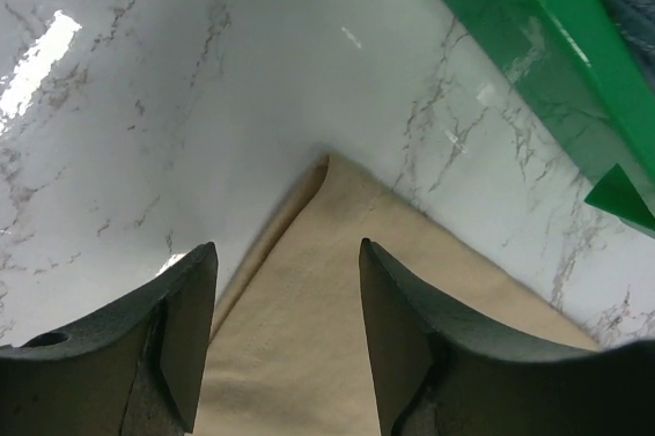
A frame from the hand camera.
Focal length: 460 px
**distance from fingertips to the tan cloth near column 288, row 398?**
~0.081 m.

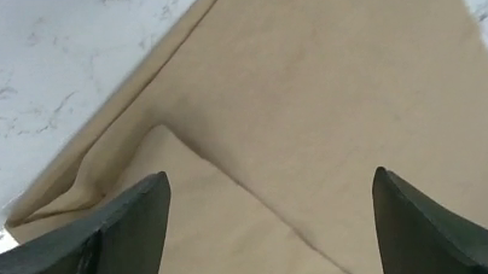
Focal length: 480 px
**distance from fingertips to the tan cloth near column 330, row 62?**
~0.214 m.

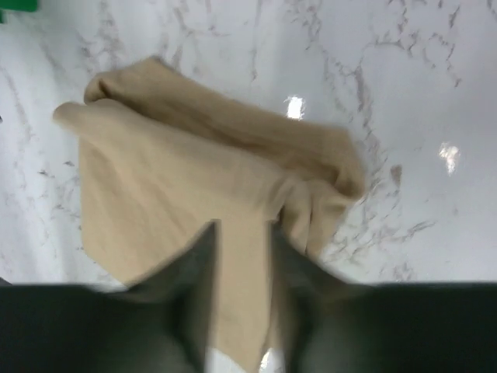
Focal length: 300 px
**distance from fingertips to the tan cloth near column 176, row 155?**
~0.109 m.

